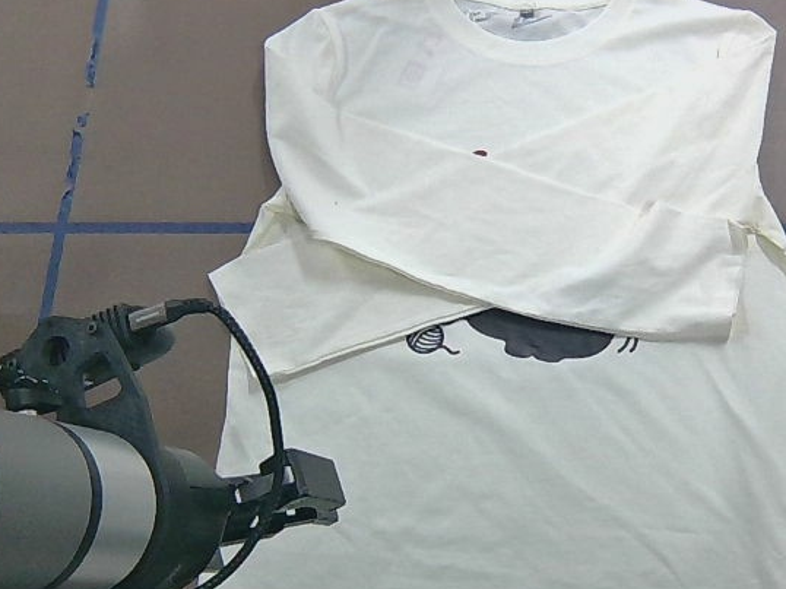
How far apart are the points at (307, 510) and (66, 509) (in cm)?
41.6
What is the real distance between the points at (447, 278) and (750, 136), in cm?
30.3
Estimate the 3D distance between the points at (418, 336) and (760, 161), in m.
0.34
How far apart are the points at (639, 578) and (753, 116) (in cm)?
42.9
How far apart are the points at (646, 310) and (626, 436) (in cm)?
10.9
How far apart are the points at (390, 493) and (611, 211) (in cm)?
30.9
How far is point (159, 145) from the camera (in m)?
0.93
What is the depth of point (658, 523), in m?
0.81
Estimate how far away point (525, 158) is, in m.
0.92
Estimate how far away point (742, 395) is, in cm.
84.6
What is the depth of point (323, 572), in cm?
78.8
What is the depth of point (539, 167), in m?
0.92
